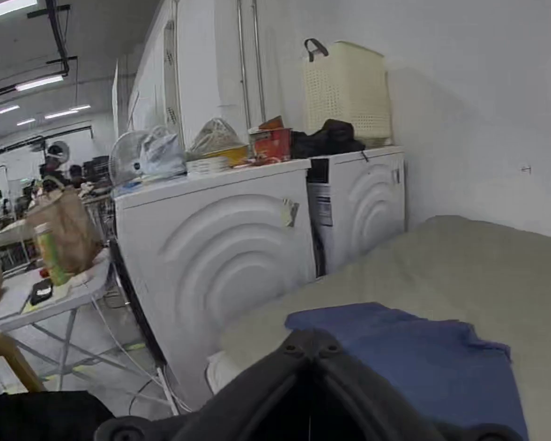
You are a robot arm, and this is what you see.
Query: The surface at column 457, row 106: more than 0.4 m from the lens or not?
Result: Yes
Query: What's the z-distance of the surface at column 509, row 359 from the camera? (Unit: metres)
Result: 0.297
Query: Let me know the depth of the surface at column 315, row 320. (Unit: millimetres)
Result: 546
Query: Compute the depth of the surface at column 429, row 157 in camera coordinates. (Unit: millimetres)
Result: 1156
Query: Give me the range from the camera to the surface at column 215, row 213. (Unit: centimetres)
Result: 64.7
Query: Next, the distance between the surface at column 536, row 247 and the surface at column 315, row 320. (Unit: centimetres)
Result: 85.8
